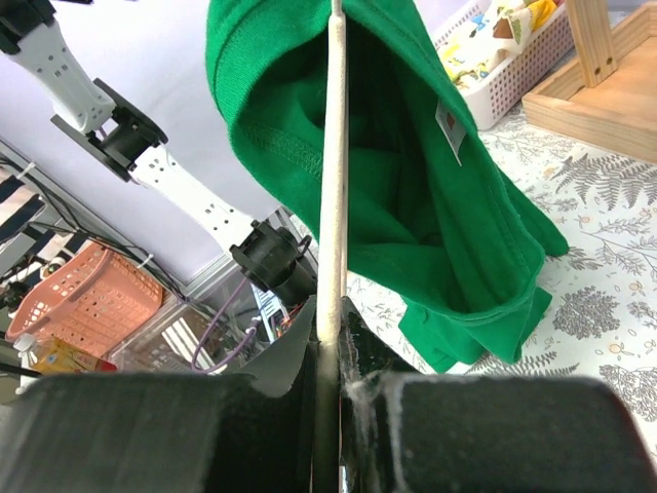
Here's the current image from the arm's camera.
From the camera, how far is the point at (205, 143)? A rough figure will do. 80 cm
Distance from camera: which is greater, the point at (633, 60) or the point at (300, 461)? the point at (633, 60)
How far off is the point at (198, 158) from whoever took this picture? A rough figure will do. 81 cm
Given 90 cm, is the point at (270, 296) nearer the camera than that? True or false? true
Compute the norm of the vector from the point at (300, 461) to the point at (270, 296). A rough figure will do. 67 cm
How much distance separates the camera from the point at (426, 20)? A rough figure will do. 82 cm
